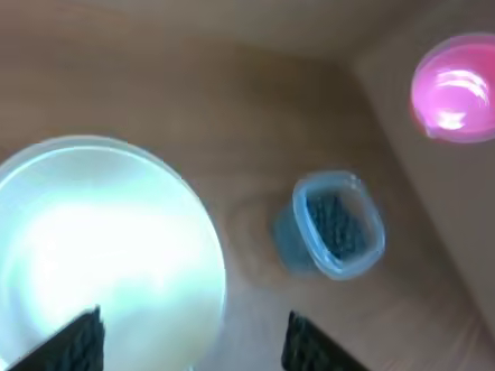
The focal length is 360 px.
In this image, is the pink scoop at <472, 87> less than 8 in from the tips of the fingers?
no
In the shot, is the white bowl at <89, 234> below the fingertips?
no
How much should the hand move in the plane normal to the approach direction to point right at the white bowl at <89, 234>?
left 88 mm and down 77 mm
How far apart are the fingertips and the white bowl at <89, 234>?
around 212 mm
